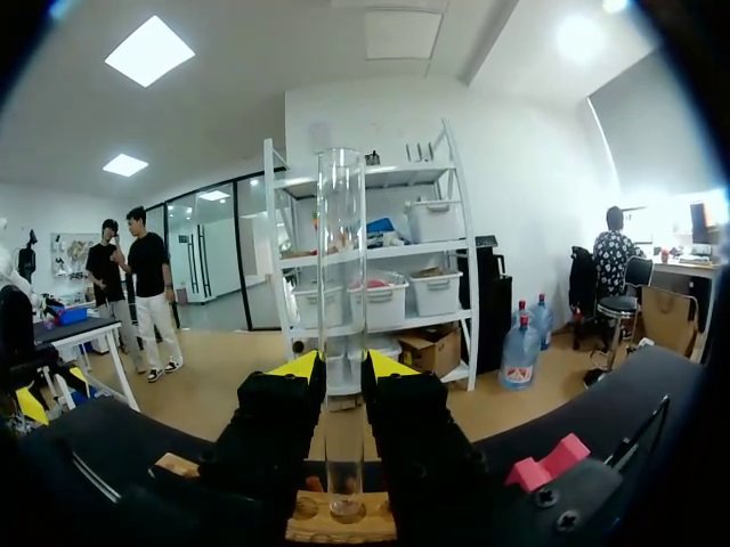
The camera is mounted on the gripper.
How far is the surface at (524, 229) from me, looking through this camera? ~1.62 m
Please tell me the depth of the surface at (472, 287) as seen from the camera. ~1.27 m
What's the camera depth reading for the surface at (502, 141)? ~1.57 m
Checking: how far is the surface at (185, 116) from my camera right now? ~1.77 m
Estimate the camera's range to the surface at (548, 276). ~1.62 m
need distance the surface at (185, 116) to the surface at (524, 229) ~3.49 m
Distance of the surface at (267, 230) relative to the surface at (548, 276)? ~3.35 m
